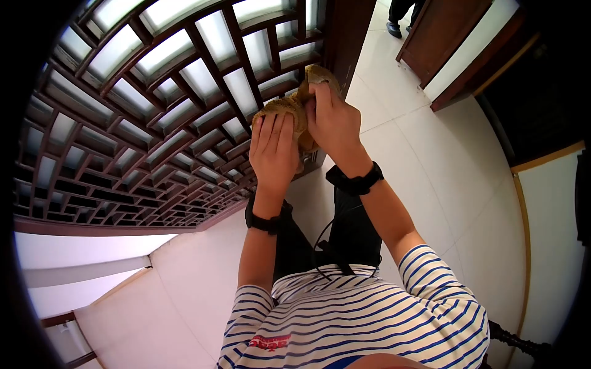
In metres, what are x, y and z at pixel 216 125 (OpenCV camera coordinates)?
(-0.128, -0.109, 0.250)

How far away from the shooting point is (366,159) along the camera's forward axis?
0.293 metres

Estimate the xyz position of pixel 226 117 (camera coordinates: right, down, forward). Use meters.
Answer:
(-0.111, -0.119, 0.247)

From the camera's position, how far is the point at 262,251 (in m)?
0.347

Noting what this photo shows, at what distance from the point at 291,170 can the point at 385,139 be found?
2.588 feet

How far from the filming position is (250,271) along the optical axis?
344 mm

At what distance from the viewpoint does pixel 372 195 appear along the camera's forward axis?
0.311 meters

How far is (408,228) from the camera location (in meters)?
0.325

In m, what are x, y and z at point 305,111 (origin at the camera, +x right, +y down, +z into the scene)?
(0.006, -0.137, 0.279)

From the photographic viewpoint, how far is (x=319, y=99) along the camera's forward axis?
23.4cm

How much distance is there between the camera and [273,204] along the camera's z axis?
1.105 ft

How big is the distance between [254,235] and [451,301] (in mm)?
350

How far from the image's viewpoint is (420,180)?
854mm

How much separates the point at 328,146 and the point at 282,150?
0.235 feet

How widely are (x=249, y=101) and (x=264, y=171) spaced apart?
0.399 ft

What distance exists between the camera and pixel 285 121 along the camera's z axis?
27.2cm

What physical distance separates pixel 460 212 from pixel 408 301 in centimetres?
100.4

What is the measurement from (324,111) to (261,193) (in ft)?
0.580
